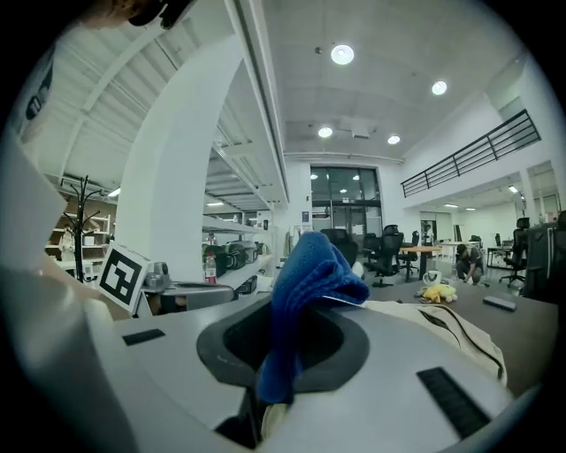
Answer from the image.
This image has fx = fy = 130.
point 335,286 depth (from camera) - 8.1 cm
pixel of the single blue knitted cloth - 304,275
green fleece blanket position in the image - can't see any green fleece blanket
